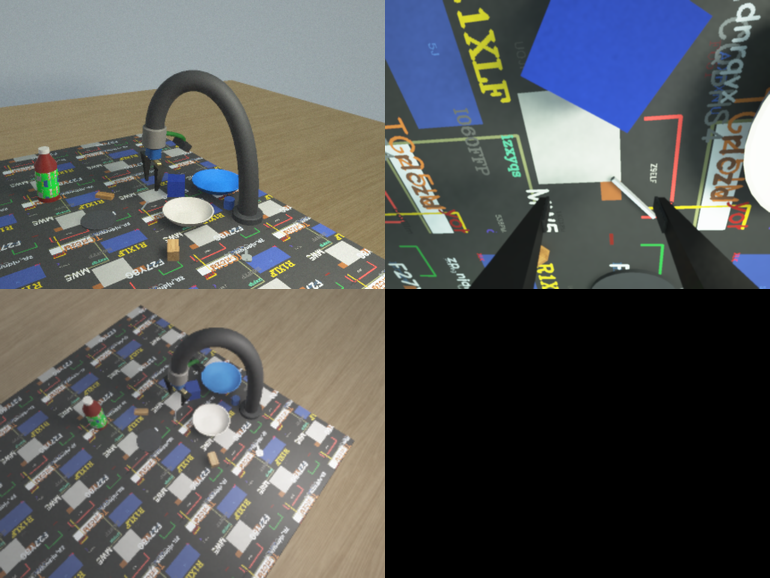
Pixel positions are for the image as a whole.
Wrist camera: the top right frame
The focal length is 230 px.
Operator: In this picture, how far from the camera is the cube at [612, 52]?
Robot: 9.3 centimeters
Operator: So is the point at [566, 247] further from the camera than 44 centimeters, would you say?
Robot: no
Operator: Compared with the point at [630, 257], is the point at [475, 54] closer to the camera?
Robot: yes
